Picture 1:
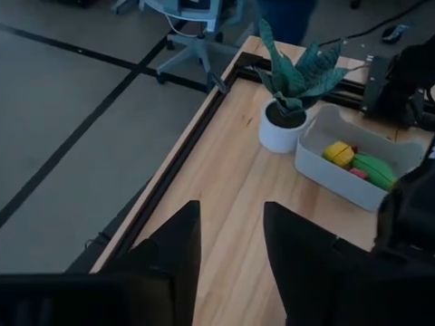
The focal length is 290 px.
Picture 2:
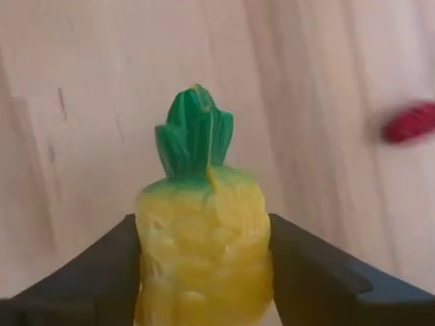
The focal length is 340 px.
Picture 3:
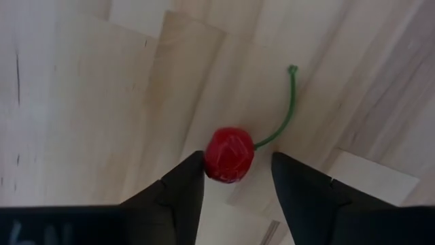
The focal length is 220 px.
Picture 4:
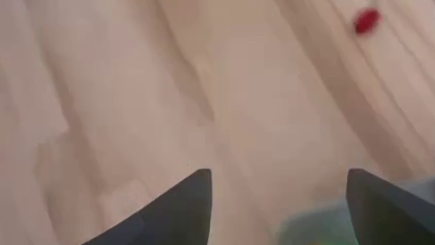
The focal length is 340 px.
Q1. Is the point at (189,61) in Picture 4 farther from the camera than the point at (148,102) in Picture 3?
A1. Yes.

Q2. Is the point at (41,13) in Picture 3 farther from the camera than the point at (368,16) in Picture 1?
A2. No.

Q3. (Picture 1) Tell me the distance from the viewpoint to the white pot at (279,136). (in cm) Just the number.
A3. 60.0

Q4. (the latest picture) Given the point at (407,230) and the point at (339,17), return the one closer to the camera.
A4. point at (407,230)

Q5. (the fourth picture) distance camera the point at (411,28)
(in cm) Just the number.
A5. 32.6

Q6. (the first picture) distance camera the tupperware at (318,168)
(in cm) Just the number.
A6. 55.1

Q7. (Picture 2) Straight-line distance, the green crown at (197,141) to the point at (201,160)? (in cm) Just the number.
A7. 0.6

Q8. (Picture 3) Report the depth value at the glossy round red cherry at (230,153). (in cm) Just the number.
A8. 8.9

